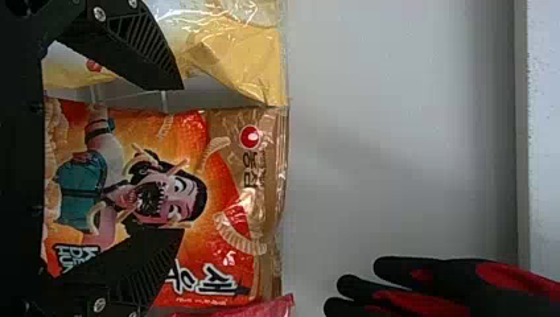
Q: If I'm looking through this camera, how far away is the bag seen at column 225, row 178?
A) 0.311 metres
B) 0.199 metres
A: B) 0.199 metres
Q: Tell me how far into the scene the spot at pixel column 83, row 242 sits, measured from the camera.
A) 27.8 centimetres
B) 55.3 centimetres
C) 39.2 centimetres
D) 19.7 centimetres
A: D) 19.7 centimetres
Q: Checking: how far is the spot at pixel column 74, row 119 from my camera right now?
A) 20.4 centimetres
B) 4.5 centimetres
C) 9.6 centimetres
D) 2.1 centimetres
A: A) 20.4 centimetres
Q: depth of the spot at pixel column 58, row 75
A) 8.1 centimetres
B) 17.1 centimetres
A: B) 17.1 centimetres
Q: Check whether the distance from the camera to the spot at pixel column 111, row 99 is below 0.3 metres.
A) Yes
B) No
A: A) Yes
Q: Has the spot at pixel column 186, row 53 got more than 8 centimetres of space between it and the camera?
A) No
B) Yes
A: B) Yes
